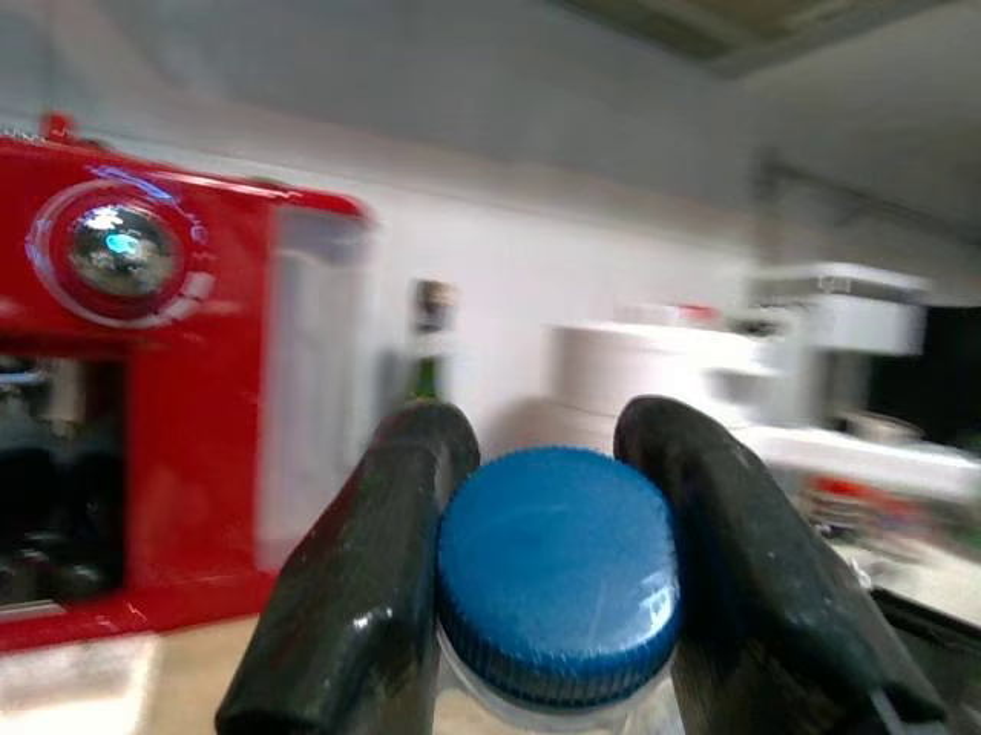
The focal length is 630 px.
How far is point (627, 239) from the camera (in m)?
0.81
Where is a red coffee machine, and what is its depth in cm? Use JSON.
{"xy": [137, 385], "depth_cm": 34.0}
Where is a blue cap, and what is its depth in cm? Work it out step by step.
Position in the image: (555, 576)
Edge pixels: (439, 602), (678, 573)
Apparent size = √((678 − 439)² + (602 − 573)²) = 241 px
True size ≈ 2.6 cm
Depth = focal length × true size ÷ apparent size = 630 × 2.6 ÷ 241 = 6.8 cm
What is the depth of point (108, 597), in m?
0.36
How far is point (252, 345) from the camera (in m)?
0.36
